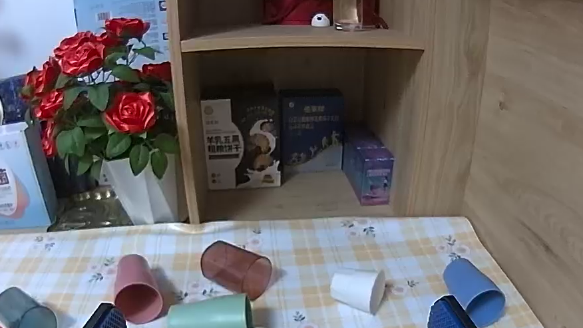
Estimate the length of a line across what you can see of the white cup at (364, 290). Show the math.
Physical size ≈ 7.6 cm
Endpoints: (331, 287), (383, 293)
Size in the image = sqrt((383 - 331)^2 + (293 - 287)^2) = 52 px
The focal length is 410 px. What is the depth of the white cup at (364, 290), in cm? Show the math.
Depth = focal length * physical size / size in the image = 410 * 7.6 / 52 = 59.9 cm
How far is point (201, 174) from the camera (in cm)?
84.9
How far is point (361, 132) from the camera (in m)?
0.992
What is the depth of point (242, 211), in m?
0.902
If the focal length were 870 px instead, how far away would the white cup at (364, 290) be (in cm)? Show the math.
Depth = focal length * physical size / size in the image = 870 * 7.6 / 52 = 127.2 cm
